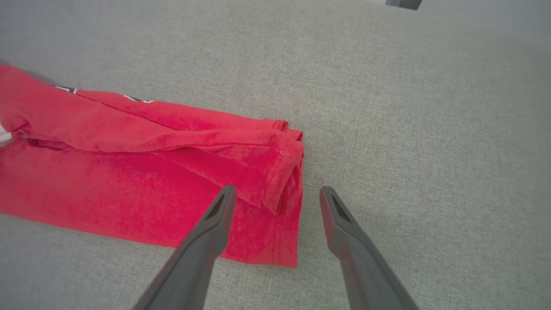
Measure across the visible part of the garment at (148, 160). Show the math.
True size ≈ 12.0 cm
Opposite edges: (133, 240), (161, 101)
Apparent size = √((161 - 133)² + (240 - 101)²) = 142 px
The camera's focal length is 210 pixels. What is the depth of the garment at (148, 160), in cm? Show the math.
Depth = focal length × true size / apparent size = 210 × 12.0 / 142 = 17.7 cm
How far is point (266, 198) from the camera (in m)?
0.144
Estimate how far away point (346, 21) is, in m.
0.254
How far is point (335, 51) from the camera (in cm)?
23.0
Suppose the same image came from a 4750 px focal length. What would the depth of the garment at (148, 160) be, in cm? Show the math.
Depth = focal length × true size / apparent size = 4750 × 12.0 / 142 = 401.4 cm
